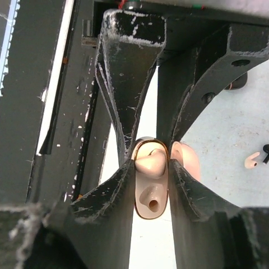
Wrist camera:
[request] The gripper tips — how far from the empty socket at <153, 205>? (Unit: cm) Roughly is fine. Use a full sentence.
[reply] Measured from the fingertips, the empty socket at <153, 205> is 3 cm away.
